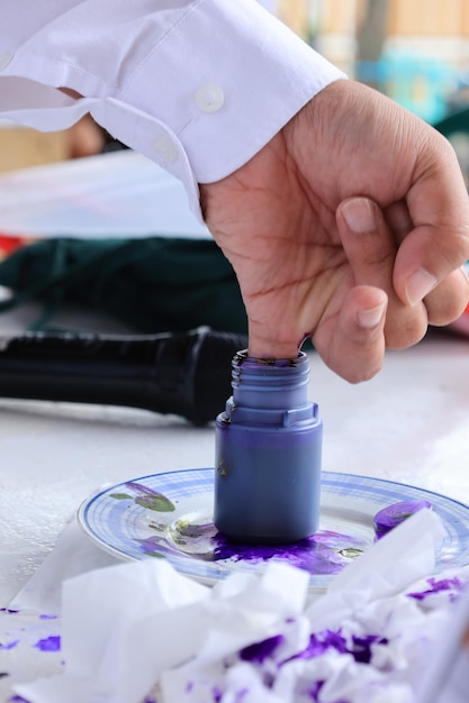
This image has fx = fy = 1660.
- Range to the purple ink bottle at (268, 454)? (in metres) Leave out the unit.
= 0.632
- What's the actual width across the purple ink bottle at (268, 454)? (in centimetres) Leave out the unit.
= 4.0
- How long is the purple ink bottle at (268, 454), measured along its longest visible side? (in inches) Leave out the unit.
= 2.8
